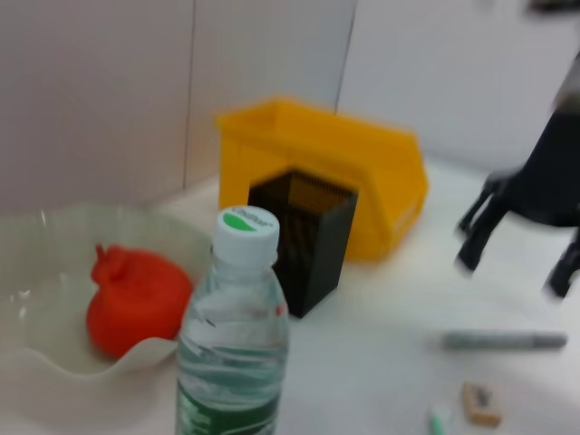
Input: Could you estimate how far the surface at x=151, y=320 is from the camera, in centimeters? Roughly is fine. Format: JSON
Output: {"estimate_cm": 39}
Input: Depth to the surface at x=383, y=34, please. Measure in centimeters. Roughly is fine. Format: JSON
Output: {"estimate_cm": 90}
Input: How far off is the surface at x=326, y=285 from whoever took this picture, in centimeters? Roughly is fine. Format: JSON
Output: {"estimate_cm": 49}
